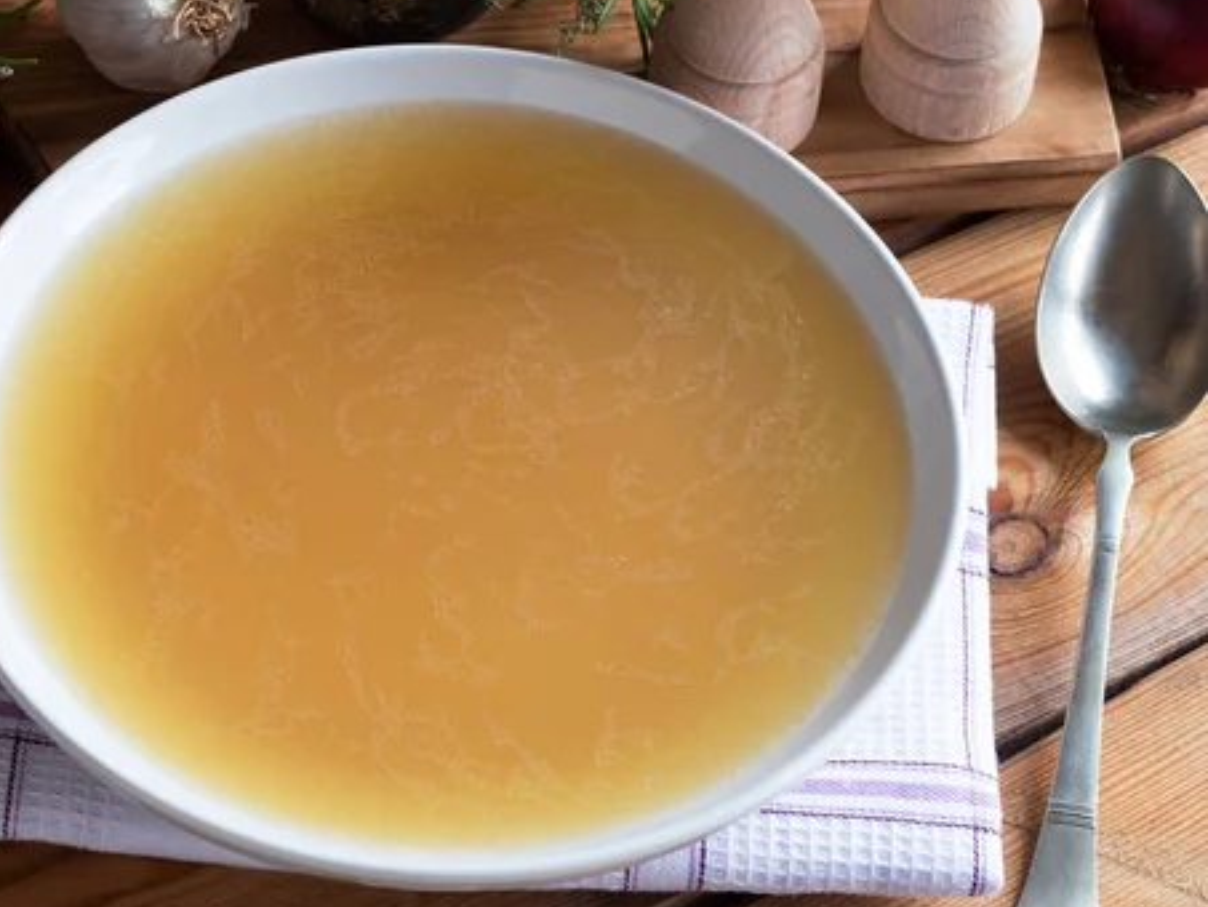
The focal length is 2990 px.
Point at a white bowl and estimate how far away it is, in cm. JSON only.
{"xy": [369, 86], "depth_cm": 77.8}
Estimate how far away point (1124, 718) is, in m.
0.737
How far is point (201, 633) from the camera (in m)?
0.689
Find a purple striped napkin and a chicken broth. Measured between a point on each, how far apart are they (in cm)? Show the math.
Purple striped napkin: at (782, 846), depth ≈ 69.3 cm
Chicken broth: at (454, 473), depth ≈ 71.7 cm
Difference in the image plane ≈ 11.5 cm
Depth difference = 71.7 - 69.3 = 2.4 cm
Total distance = √(difference in the image plane² + depth difference²) = √(11.5² + 2.4²) = 11.7 cm
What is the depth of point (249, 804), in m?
0.656
